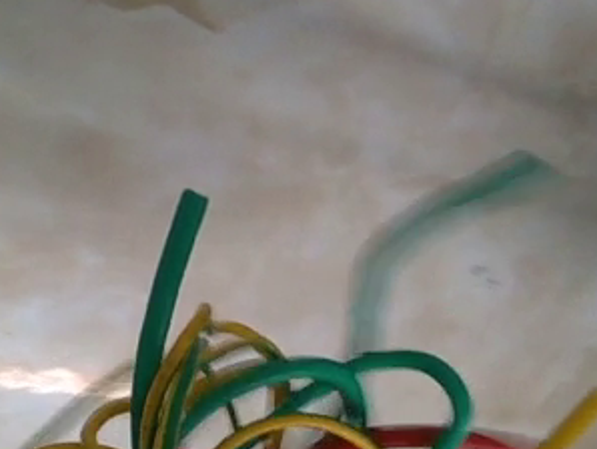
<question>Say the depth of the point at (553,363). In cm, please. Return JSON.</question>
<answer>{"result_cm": 32.4}</answer>
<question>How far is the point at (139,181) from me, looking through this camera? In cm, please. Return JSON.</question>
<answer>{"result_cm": 20.5}</answer>
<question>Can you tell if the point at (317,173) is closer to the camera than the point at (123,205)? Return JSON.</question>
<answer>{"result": false}</answer>
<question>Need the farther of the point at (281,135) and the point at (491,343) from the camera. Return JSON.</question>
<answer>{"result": "point at (491,343)"}</answer>
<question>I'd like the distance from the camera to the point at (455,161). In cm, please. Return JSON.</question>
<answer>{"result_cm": 26.3}</answer>
